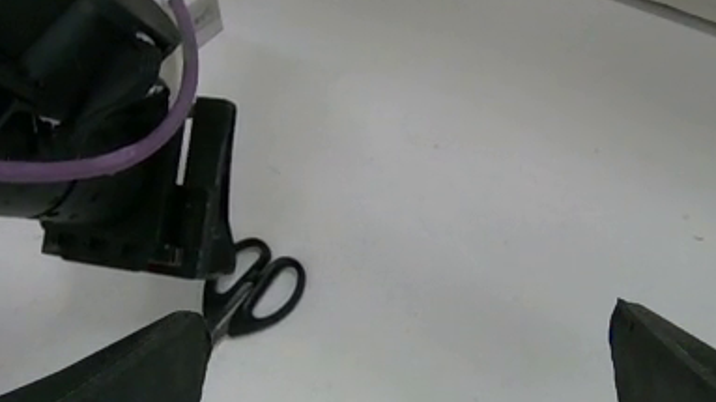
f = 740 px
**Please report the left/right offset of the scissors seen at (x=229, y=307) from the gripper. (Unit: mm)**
left 121

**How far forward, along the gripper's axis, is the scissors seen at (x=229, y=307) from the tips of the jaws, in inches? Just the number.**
6.9

